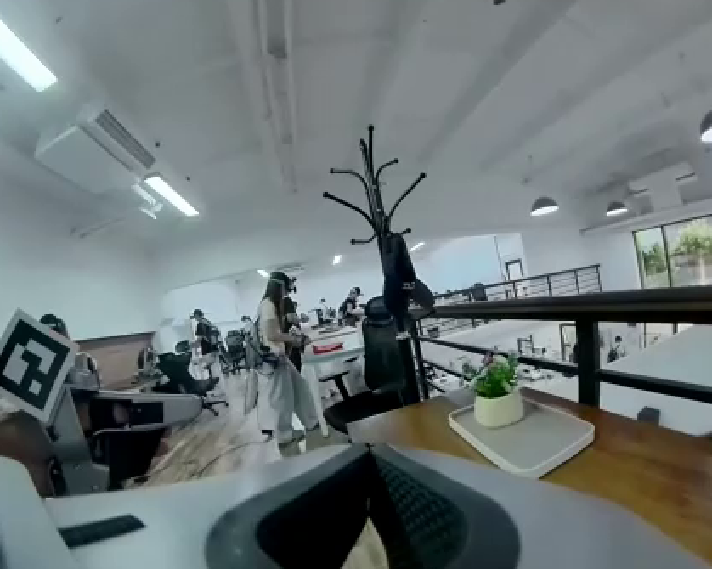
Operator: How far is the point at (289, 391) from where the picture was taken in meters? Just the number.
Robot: 2.21
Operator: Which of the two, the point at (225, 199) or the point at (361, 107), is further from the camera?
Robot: point at (225, 199)
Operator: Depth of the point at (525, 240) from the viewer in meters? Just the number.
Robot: 4.55
